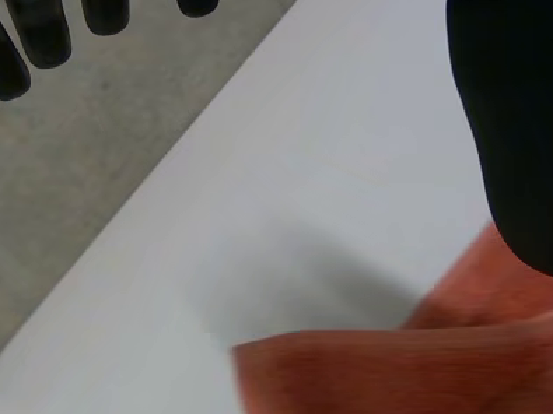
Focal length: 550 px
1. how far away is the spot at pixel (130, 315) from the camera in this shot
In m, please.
Maybe 0.465 meters.
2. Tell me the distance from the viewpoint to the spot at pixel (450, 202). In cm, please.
32.9 centimeters, roughly.
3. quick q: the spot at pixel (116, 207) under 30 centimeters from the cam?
No.
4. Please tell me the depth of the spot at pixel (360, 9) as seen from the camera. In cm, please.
I'd say 53.1 centimeters.
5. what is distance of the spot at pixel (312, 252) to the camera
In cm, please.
Approximately 37.3 centimeters.
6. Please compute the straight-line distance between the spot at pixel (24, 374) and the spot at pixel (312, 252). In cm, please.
About 34.7 centimeters.
